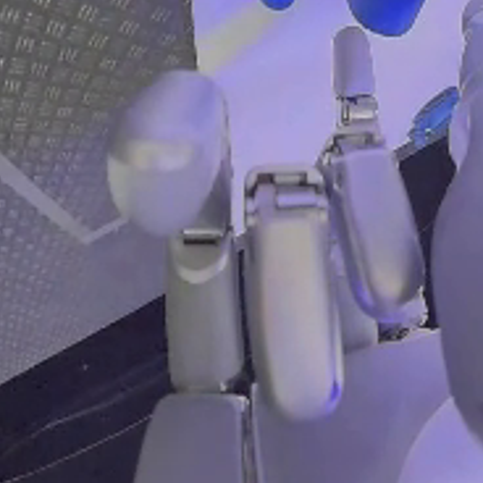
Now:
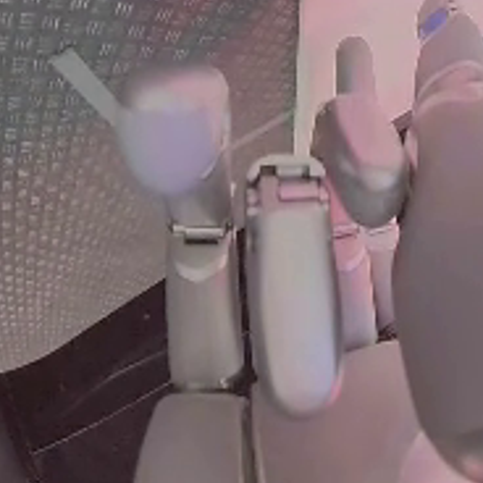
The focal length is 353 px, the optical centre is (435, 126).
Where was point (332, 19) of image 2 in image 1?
[232, 78]
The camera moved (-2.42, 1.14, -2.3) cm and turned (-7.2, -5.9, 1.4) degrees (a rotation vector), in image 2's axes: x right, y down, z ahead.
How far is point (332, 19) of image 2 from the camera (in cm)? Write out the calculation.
Match in image 1: (232, 78)
Lens distortion: too large to triangulate
Depth ≈ 17.8 cm
